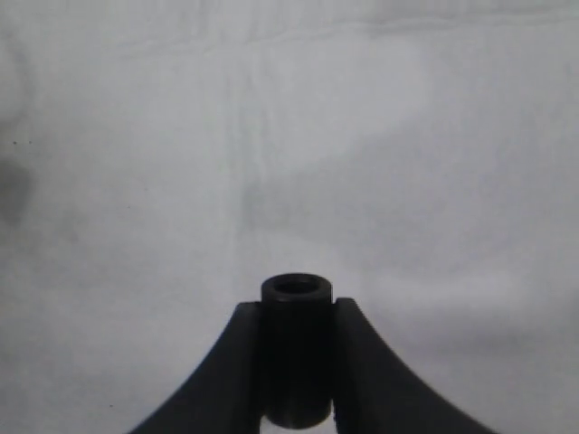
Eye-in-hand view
Find the depth of the held sleeve at (296, 361). No need to be exact. Reply in plain English. The z-distance from the camera to the held sleeve at (296, 361) is 10 cm.
Find the depth of the spot at (465, 326). No need to be exact. Reply in plain English. The z-distance from the camera to the spot at (465, 326) is 19 cm.
Find the depth of the spot at (481, 316). No need to be exact. Reply in plain English. The z-distance from the camera to the spot at (481, 316) is 19 cm.
Find the depth of the spot at (434, 154). No need to be exact. Reply in plain English. The z-distance from the camera to the spot at (434, 154) is 20 cm.
Find the depth of the spot at (422, 238). No need to be exact. Reply in plain English. The z-distance from the camera to the spot at (422, 238) is 20 cm.
